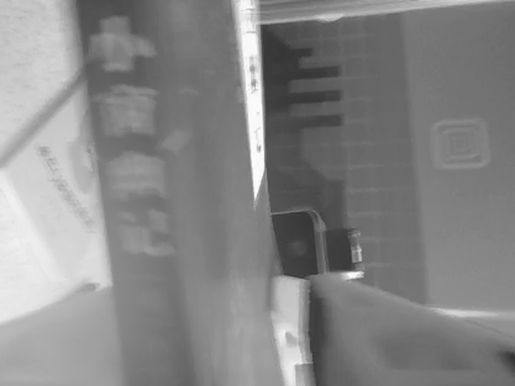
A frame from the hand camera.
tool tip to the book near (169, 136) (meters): 0.051
